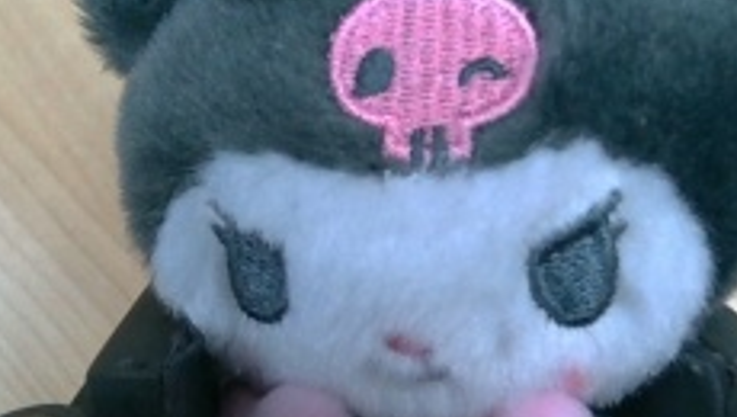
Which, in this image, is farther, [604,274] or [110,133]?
[110,133]

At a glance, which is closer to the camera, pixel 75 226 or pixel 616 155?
pixel 616 155

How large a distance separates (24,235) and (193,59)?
233 millimetres

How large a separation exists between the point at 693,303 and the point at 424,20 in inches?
1.57

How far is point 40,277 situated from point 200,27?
232 millimetres

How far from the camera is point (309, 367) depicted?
0.074 meters

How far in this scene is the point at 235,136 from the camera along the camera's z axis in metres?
0.068

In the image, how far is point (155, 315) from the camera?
0.275 ft

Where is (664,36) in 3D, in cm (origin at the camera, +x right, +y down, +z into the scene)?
(2.6, -1.5, 6.3)

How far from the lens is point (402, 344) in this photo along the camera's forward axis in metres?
0.070

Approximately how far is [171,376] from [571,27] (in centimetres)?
5.1

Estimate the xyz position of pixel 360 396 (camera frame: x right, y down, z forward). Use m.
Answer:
(-0.001, 0.020, 0.074)

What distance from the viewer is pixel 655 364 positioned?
2.94 inches

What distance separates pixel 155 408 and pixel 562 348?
42 mm

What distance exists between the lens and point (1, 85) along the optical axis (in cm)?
27.2

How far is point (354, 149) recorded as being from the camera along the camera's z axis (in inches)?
2.60

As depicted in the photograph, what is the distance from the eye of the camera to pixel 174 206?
0.073 metres

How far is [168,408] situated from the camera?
0.230 feet

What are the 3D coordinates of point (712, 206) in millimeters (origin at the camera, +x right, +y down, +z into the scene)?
(33, 0, 68)

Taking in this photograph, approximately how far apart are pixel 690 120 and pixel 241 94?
4.2 centimetres
